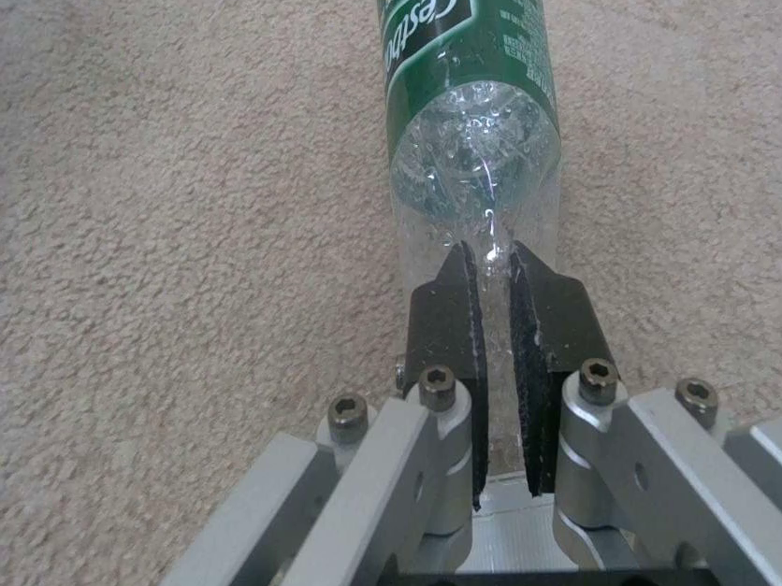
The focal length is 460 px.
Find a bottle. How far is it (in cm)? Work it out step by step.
Pixel: (471, 120)
Endpoints: (386, 114), (555, 101)
Apparent size = √((555 − 386)² + (114 − 101)²) = 169 px
True size ≈ 5.2 cm
Depth = focal length × true size / apparent size = 460 × 5.2 / 169 = 14.2 cm
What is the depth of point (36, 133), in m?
0.19
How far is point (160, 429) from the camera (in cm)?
14.1
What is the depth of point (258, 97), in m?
0.20
